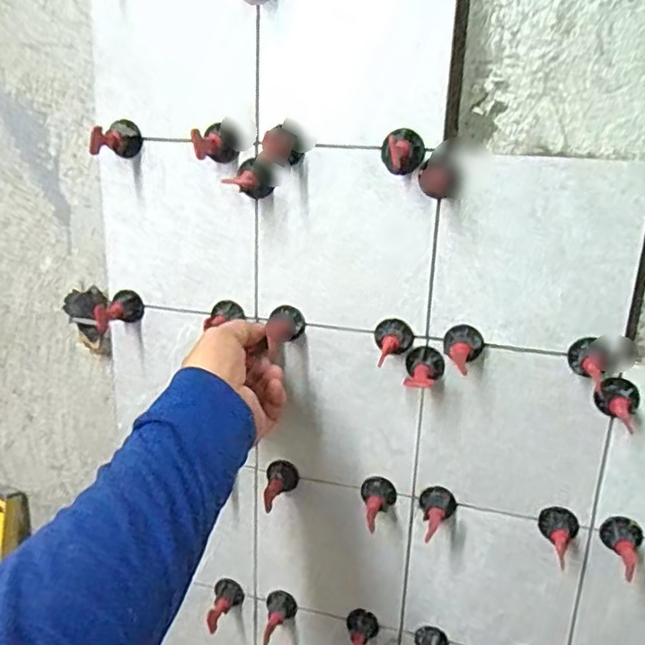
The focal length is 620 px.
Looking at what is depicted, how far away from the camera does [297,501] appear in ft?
1.971

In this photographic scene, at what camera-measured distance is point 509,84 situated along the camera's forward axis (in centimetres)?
47.0

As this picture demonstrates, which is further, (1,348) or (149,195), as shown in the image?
(1,348)

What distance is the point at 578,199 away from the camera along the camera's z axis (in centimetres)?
46.1

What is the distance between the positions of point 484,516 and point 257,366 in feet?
0.799

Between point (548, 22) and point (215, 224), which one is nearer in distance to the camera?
point (548, 22)

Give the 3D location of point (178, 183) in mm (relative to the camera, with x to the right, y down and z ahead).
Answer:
(-125, -121, 541)

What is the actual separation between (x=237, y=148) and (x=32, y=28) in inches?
9.04

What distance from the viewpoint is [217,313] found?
1.808 ft

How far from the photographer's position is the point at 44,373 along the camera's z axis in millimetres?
669

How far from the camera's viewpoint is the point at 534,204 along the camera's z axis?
47.1 cm

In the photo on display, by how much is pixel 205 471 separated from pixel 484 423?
0.255 m

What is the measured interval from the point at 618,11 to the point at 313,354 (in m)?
0.347

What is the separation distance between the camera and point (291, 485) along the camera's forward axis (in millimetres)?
595

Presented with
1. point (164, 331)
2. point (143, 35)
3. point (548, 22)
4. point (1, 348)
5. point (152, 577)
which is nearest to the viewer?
point (152, 577)

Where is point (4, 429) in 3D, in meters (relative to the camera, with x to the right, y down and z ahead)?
(-0.361, 0.122, 0.703)

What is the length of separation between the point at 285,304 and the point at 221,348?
98 millimetres

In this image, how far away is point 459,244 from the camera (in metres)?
0.493

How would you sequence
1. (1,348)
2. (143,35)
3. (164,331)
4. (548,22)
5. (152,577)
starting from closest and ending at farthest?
(152,577)
(548,22)
(143,35)
(164,331)
(1,348)

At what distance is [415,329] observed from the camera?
51.9 centimetres

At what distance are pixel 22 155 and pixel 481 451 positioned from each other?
1.674 ft

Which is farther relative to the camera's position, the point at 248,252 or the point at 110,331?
the point at 110,331

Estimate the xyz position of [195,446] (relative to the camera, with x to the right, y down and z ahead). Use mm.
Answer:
(-81, 79, 394)
